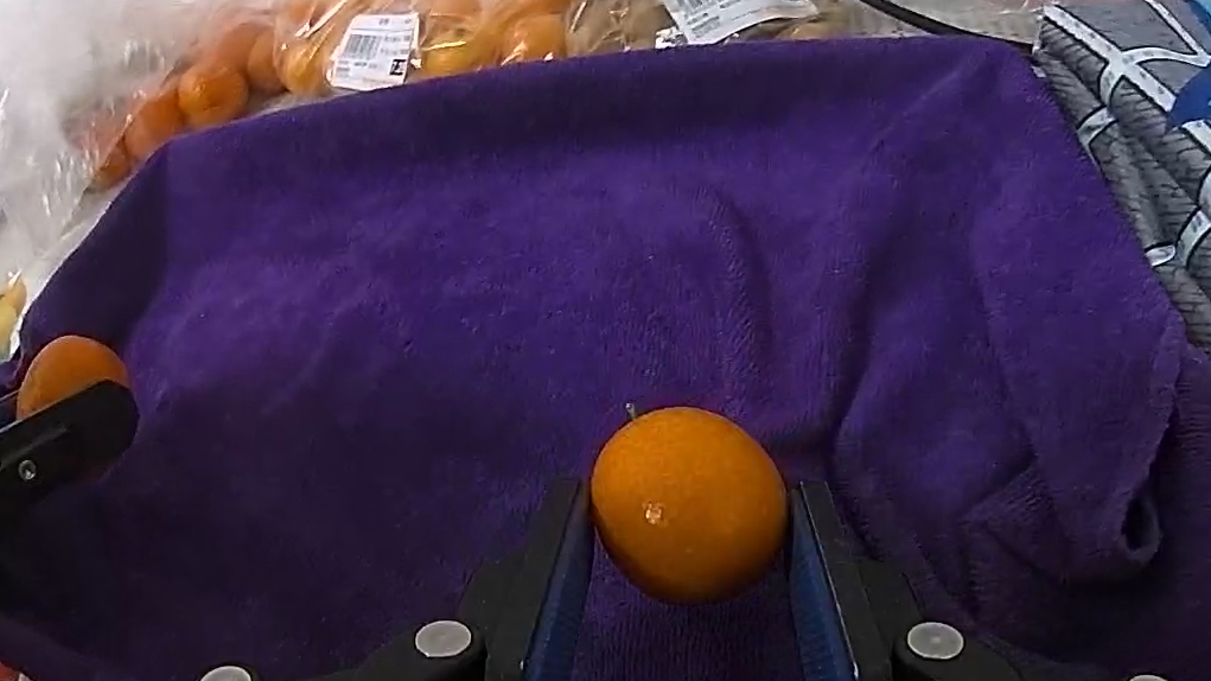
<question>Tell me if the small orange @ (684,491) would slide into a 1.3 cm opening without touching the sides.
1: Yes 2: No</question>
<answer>2</answer>
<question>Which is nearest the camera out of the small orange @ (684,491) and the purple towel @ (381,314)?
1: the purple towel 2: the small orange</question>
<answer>2</answer>
